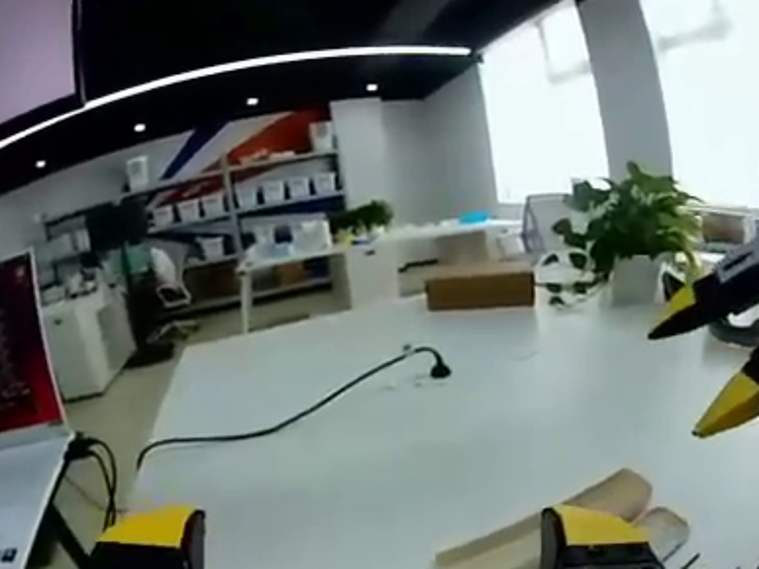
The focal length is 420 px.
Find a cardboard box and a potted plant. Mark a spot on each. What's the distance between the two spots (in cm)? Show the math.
Cardboard box: pixel (487, 283), depth ≈ 110.3 cm
Potted plant: pixel (634, 220), depth ≈ 92.4 cm
Gap across the image ≈ 40.6 cm
Depth gap = 110.3 − 92.4 = 17.9 cm
Straight-line distance = √(gap across the image² + depth gap²) = √(40.6² + 17.9²) = 44.4 cm
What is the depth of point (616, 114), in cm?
259.5
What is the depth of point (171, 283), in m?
3.945
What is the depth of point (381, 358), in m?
0.877
